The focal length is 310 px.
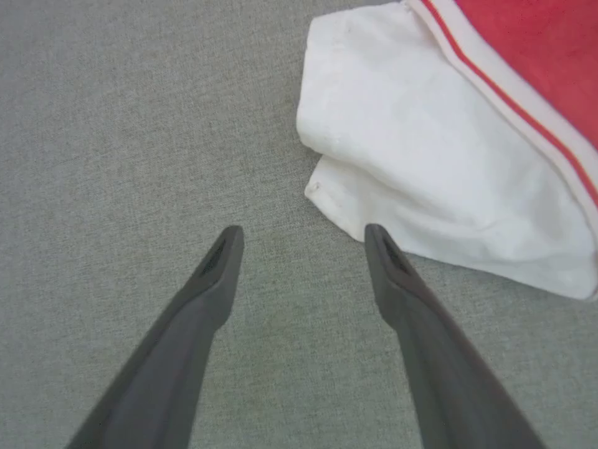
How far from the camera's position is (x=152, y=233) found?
6.32 inches

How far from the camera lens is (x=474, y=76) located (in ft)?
0.435

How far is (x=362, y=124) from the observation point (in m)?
0.128

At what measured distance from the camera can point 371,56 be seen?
0.447ft

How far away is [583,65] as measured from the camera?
0.133 meters

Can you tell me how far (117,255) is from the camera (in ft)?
0.535

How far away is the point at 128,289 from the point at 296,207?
0.331 ft

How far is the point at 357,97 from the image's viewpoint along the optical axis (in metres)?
0.132

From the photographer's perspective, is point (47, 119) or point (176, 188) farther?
point (47, 119)

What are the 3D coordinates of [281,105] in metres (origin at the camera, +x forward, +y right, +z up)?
(0.154, -0.009, 0.062)

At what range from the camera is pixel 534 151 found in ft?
0.396

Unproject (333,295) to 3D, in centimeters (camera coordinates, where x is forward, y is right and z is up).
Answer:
(14.5, 1.7, -3.3)

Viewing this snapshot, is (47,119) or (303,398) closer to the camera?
(303,398)

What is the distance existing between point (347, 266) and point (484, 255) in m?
0.056

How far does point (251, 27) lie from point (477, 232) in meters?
0.154

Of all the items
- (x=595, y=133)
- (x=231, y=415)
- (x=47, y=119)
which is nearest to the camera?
(x=595, y=133)

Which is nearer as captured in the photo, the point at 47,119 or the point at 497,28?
the point at 497,28

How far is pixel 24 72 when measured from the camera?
0.639ft

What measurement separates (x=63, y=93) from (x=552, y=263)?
274 mm

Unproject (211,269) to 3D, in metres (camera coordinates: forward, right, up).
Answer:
(0.087, -0.025, -0.013)

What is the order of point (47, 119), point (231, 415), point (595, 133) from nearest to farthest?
point (595, 133) < point (231, 415) < point (47, 119)

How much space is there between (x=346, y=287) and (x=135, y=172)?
0.130m

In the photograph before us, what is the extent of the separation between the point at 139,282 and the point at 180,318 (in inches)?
4.23
